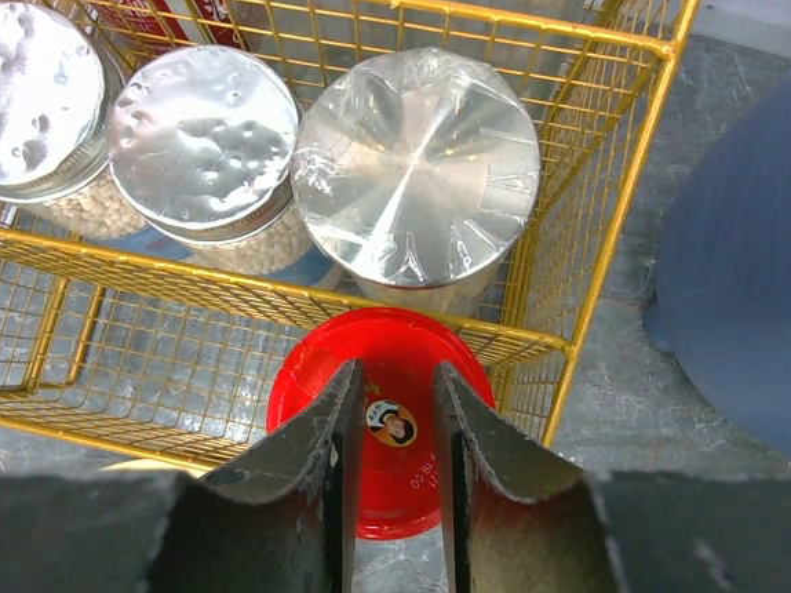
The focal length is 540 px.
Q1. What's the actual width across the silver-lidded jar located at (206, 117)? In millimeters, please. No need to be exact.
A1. Probably around 47 millimeters.

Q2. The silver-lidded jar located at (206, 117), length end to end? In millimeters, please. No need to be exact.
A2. 69 millimeters.

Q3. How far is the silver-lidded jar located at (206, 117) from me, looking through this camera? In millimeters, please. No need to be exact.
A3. Its depth is about 155 millimeters.

